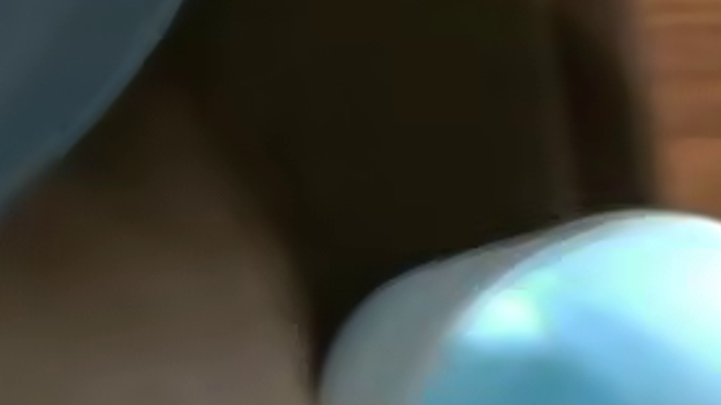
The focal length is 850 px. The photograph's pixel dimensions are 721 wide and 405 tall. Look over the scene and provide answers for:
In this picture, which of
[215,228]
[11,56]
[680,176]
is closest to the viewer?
[11,56]

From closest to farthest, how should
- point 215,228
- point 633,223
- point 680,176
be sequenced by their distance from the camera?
point 633,223 < point 215,228 < point 680,176

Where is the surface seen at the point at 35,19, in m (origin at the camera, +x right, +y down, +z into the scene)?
(-0.060, -0.034, 0.158)

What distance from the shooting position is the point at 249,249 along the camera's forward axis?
0.589ft

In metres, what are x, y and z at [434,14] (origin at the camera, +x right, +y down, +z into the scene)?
(0.017, -0.043, 0.191)

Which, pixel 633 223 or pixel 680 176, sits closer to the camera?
pixel 633 223

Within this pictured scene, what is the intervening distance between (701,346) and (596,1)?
98 mm

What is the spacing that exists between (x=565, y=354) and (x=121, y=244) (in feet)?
0.307

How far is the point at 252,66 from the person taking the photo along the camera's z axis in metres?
0.181

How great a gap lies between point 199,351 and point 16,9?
0.248 ft

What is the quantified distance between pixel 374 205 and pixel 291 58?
36 mm

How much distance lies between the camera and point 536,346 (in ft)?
0.594

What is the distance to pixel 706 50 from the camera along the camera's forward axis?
0.686ft

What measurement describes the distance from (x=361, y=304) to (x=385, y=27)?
0.201 feet

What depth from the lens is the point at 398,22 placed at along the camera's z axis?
0.620 feet

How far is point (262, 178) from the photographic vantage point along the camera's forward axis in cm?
18.1

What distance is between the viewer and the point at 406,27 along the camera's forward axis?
189 millimetres

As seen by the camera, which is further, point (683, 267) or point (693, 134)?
point (693, 134)

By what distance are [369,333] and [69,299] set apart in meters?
0.060

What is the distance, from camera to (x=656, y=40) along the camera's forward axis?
206 millimetres

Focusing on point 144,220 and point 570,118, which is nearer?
point 144,220

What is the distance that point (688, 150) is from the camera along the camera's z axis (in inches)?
8.13

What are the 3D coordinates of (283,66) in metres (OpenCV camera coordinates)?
(-0.016, -0.029, 0.183)
